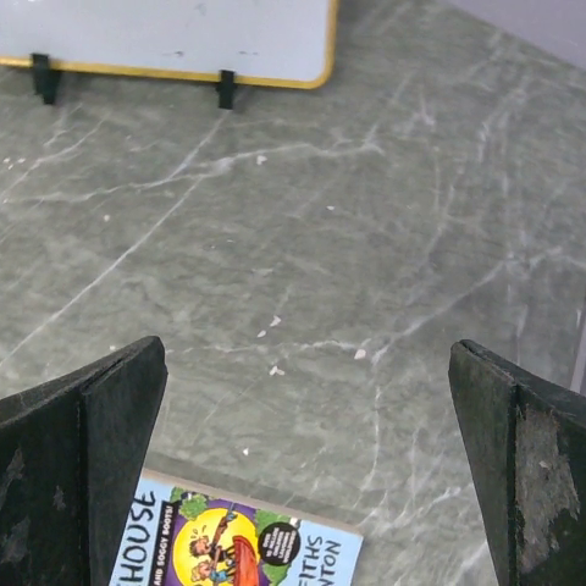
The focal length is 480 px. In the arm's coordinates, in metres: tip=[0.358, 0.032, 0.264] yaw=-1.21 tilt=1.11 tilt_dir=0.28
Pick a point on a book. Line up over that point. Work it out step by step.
Book: pixel (192, 534)
Spot straight below the gripper: (267, 376)
Gap right in the image ≈ -0.052 m
Gap up in the image ≈ -0.114 m
Image right, in the arm's axes = (cos(yaw), sin(yaw)) = (cos(-1.21), sin(-1.21)) = (0.353, -0.936)
Image up, in the arm's axes = (-sin(yaw), cos(yaw)) = (0.936, 0.353)
Move = gap right · image right + gap up · image up = -0.052 · (0.353, -0.936) + (-0.114) · (0.936, 0.353) = (-0.125, 0.008) m
Goal = tip + move = (0.358, 0.032) + (-0.125, 0.008) = (0.233, 0.040) m
Length of the move = √((-0.125)² + 0.008²) = 0.125 m
Lined up already (within 0.02 m)? 0.125 ≥ 0.02, so no
